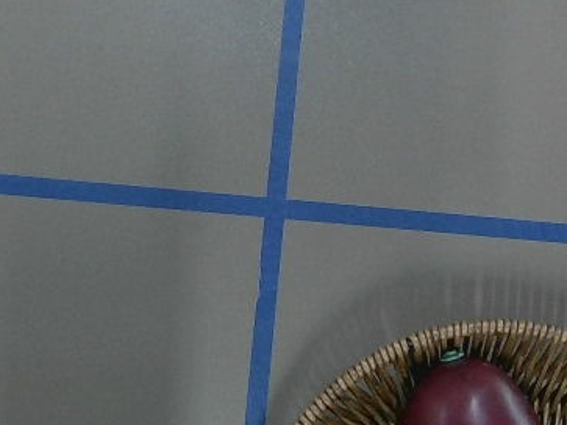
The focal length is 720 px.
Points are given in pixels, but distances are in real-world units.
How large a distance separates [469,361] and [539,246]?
8.7cm

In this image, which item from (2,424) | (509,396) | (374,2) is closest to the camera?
(509,396)

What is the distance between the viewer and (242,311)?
0.358 m

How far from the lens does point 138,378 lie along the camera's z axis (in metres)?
0.354

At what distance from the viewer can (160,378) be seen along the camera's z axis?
1.162 feet

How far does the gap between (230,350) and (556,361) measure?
155mm

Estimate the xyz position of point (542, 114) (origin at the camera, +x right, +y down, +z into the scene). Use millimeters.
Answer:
(134, -50, 371)

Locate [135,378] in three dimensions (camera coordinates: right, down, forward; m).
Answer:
(-0.073, 0.082, 0.354)

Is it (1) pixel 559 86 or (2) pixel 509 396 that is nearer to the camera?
(2) pixel 509 396

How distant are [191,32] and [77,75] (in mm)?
62

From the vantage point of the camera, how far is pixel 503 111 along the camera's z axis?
0.371 m

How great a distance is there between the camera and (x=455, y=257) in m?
0.363

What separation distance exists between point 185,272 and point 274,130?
8.4cm

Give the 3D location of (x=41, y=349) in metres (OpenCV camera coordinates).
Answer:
(-0.119, 0.067, 0.354)

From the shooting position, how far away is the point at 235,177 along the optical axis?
36.4 centimetres

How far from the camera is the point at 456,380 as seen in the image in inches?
12.03

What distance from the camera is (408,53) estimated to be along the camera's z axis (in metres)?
0.372

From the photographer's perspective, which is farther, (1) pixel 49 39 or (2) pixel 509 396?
(1) pixel 49 39

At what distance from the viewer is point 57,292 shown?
1.170 feet

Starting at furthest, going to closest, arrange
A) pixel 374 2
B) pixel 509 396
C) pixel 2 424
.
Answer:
pixel 374 2, pixel 2 424, pixel 509 396

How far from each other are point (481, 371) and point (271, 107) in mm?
164

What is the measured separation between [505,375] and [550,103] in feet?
0.484
